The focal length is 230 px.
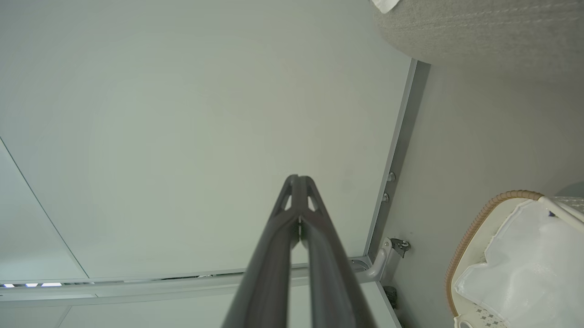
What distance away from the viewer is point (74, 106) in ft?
1.883

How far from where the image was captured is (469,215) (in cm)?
56.7

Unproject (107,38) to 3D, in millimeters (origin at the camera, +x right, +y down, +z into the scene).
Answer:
(-443, -339, 515)

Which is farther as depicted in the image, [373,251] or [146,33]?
[373,251]

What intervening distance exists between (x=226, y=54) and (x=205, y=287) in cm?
86.2

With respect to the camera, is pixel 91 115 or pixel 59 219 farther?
pixel 59 219

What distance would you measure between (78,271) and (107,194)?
1.440ft

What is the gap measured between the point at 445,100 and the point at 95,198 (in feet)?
3.707

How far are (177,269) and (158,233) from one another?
0.221m

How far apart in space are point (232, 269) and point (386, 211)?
0.735 metres

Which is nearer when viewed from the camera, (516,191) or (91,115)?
(516,191)

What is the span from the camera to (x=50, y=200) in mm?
701

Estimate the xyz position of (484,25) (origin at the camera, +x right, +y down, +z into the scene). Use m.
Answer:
(0.150, -0.121, 0.166)

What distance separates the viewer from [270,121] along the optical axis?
678 mm

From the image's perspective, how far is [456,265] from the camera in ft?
1.413

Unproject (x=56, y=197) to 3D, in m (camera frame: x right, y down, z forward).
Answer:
(-0.770, 0.056, 0.698)

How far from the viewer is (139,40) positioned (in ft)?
1.735

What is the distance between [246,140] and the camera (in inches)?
27.47

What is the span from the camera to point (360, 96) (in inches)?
26.24

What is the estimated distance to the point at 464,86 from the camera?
21.93 inches

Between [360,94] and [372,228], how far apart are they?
580 mm

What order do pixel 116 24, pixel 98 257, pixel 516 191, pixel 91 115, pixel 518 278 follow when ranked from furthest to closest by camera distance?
pixel 98 257, pixel 91 115, pixel 116 24, pixel 518 278, pixel 516 191

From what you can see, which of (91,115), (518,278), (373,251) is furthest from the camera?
(373,251)
